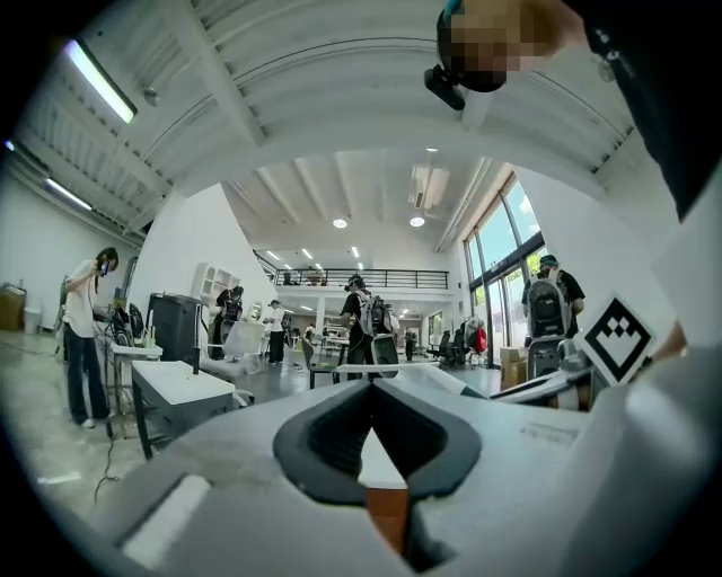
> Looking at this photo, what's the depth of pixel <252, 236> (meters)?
7.250 m.
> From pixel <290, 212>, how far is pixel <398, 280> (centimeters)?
520.2 cm.
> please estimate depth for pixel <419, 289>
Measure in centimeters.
597.1 cm.
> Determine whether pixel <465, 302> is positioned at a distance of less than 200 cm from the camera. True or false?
False.
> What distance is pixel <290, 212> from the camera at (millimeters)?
6324 mm.
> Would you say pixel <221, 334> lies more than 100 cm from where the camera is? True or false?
True.
